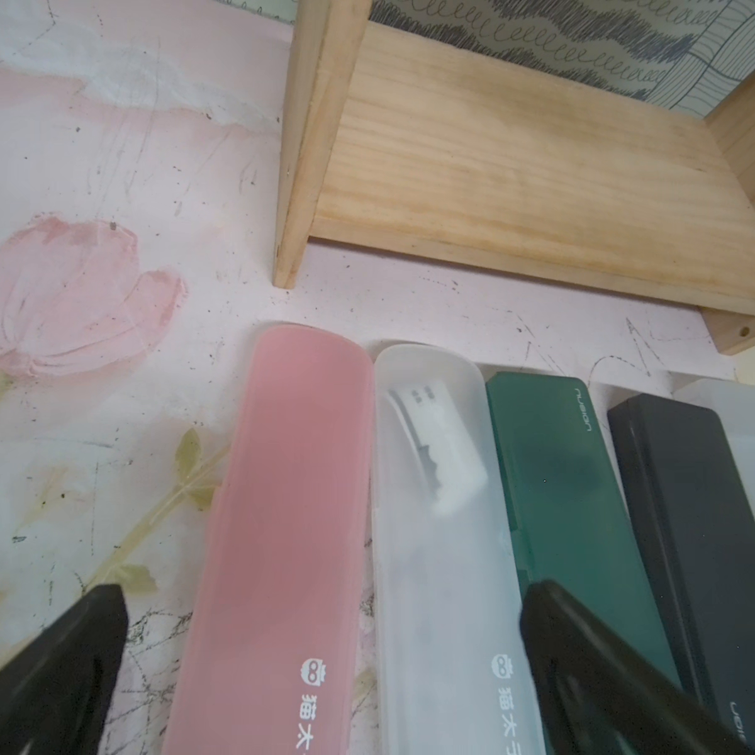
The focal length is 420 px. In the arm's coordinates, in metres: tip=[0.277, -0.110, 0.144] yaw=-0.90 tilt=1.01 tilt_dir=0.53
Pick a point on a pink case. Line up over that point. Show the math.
Pink case: at (283, 497)
Going straight down, the gripper lands at: (268, 619)
Offset right in the image ≈ 0.004 m
Offset up in the image ≈ 0.050 m
Image right, in the arm's axes = (cos(yaw), sin(yaw)) = (cos(-0.90), sin(-0.90)) = (0.622, -0.783)
Image up, in the arm's axes = (-sin(yaw), cos(yaw)) = (0.783, 0.622)
Move = offset right × image right + offset up × image up = 0.004 × (0.622, -0.783) + 0.050 × (0.783, 0.622) = (0.042, 0.028) m
New position = tip + move = (0.277, -0.110) + (0.042, 0.028) = (0.319, -0.082) m
Distance to move = √(0.042² + 0.028²) = 0.050 m
Lined up already (within 0.02 m)? 0.050 ≥ 0.02, so no
